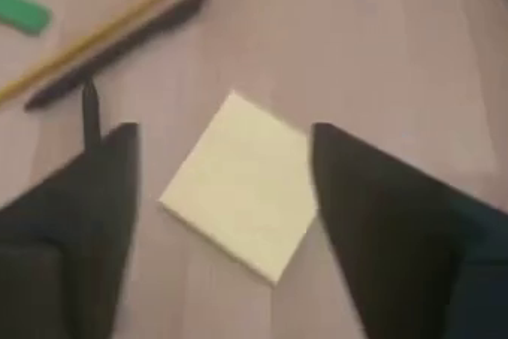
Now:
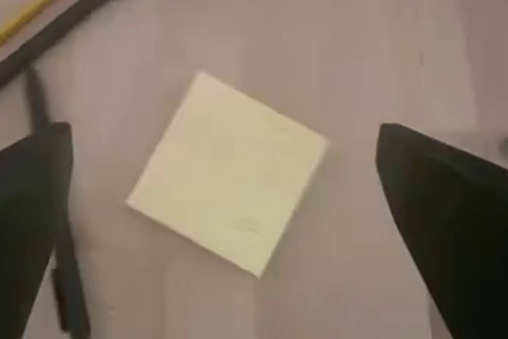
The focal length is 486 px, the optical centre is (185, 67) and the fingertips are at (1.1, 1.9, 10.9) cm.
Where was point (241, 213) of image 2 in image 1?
[260, 219]
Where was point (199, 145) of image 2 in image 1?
[226, 153]
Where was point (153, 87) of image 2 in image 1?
[190, 105]
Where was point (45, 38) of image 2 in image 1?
[103, 58]
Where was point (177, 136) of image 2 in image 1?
[207, 145]
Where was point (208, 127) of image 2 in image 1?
[235, 138]
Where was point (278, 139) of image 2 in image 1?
[297, 154]
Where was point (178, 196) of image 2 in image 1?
[205, 197]
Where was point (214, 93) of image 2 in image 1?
[241, 109]
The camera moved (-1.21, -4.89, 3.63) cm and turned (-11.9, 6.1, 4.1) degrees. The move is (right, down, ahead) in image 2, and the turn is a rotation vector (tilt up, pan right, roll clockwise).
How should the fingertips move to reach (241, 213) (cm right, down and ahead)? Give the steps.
In image 1: (260, 219)
Lens distortion: small
With the camera's turn undone = (260, 219) rotated by (11.9, -6.1, -4.1) degrees = (212, 109)
Disparity in y = 109 - 213 = -104 px
Pixels from centre = 109 - 67 = 42 px
Depth = (focal length × move down - pixels from centre × move ahead) / disparity = (486 × (-4.89) - 42 × 3.63) / (-104) = (-2376.54 - 152.46) / (-104) = -2529 / (-104) = 24.3 cm
Right of the camera = (x - centre x) × depth / focal length = (241 - 185) × 24.3 / 486 = 2.8 cm
Down from the camera = (y - centre y) × depth / focal length = (213 - 67) × 24.3 / 486 = 7.3 cm
From the fingertips = (right, down, depth) - fingertips = (2.8, 7.3, 24.3) - (1.1, 1.9, 10.9) = (1.7, 5.4, 13.4) cm
Between the fingers? no
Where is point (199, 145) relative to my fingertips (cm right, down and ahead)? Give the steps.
In image 1: (226, 153)
Lens distortion: small
With the camera's turn undone = (226, 153) rotated by (11.9, -6.1, -4.1) degrees = (176, 50)
Disparity in y = 50 - 145 = -95 px
Pixels from centre = 50 - 67 = -17 px
Depth = (focal length × move down - pixels from centre × move ahead) / disparity = (486 × (-4.89) - (-17) × 3.63) / (-95) = (-2376.54 - (-61.71)) / (-95) = -2314.83 / (-95) = 24.4 cm
Right of the camera = (x - centre x) × depth / focal length = (199 - 185) × 24.4 / 486 = 0.7 cm
Down from the camera = (y - centre y) × depth / focal length = (145 - 67) × 24.4 / 486 = 3.9 cm
From the fingertips = (right, down, depth) - fingertips = (0.7, 3.9, 24.4) - (1.1, 1.9, 10.9) = (-0.4, 2.0, 13.5) cm
Between the fingers? no
